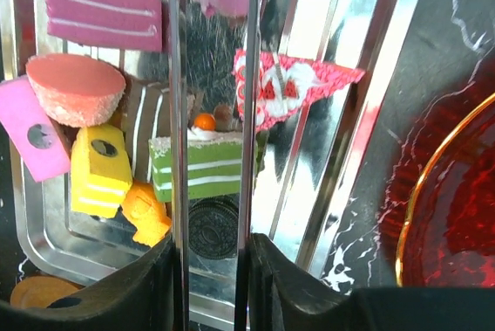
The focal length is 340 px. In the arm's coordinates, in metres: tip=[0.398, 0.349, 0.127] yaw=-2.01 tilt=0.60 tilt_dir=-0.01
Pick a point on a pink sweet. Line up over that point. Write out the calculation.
Pink sweet: pixel (37, 136)
Where the gripper would land: (256, 177)
Gap right in the picture ≈ -0.141 m
Gap up in the picture ≈ 0.028 m
Picture right, in the arm's axes = (cos(yaw), sin(yaw)) = (cos(-2.01), sin(-2.01)) = (-0.425, -0.905)
Picture up, in the arm's axes = (-sin(yaw), cos(yaw)) = (0.905, -0.425)
Move = gap right × picture right + gap up × picture up = -0.141 × (-0.425, -0.905) + 0.028 × (0.905, -0.425) = (0.085, 0.116) m
Target = tip + move = (0.398, 0.349) + (0.085, 0.116) = (0.483, 0.465) m
Distance to move = √(0.085² + 0.116²) = 0.144 m
Lined up to begin with (within 0.02 m)? 0.144 ≥ 0.02, so no
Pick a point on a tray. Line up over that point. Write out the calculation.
Tray: pixel (314, 155)
Where the gripper would land: (256, 177)
Gap right in the picture ≈ 0.039 m
Gap up in the picture ≈ 0.017 m
Picture right, in the arm's axes = (cos(yaw), sin(yaw)) = (cos(-2.01), sin(-2.01)) = (-0.425, -0.905)
Picture up, in the arm's axes = (-sin(yaw), cos(yaw)) = (0.905, -0.425)
Move = gap right × picture right + gap up × picture up = 0.039 × (-0.425, -0.905) + 0.017 × (0.905, -0.425) = (-0.001, -0.043) m
Target = tip + move = (0.398, 0.349) + (-0.001, -0.043) = (0.397, 0.306) m
Distance to move = √((-0.001)² + (-0.043)²) = 0.043 m
Lined up to begin with (within 0.02 m)? 0.043 ≥ 0.02, so no
